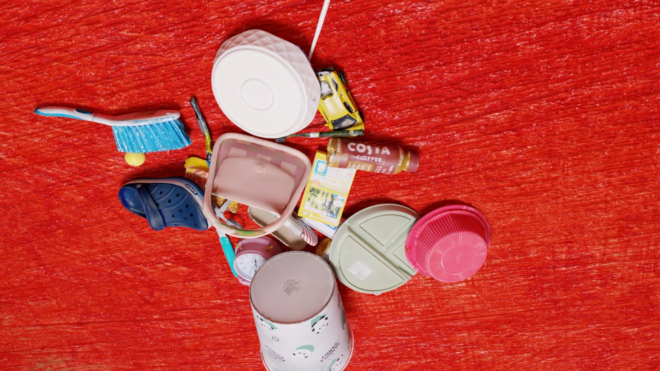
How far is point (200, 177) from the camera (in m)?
0.987
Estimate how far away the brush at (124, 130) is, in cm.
94.1
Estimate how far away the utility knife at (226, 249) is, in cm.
113.9
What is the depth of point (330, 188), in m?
0.943
